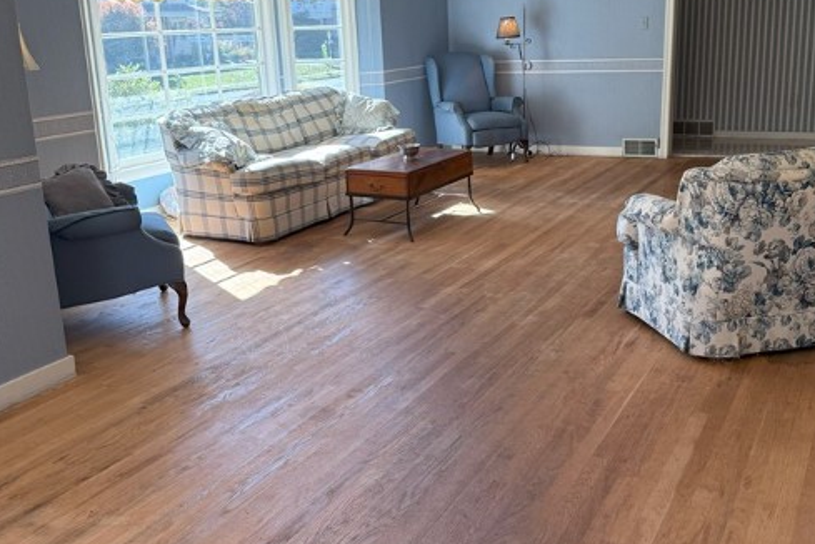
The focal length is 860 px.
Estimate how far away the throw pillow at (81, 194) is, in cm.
421.1
